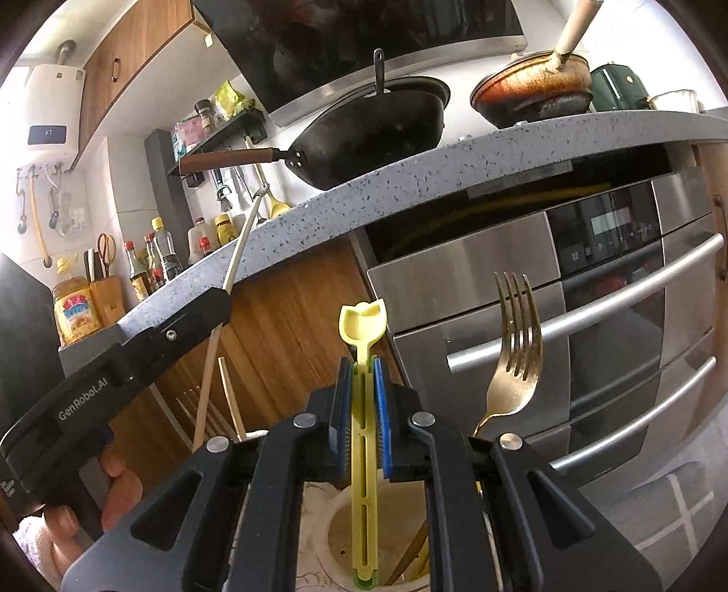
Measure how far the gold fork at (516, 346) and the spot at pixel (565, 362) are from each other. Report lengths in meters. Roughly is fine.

0.25 m.

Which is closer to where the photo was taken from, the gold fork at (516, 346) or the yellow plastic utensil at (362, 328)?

The gold fork.

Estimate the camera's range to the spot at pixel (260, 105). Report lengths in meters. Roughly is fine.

0.73 m.

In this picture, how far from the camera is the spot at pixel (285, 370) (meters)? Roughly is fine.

0.34 m.

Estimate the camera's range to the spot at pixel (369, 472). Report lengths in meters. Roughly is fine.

0.09 m.

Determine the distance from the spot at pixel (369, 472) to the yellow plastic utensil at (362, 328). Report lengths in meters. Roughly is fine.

0.07 m.

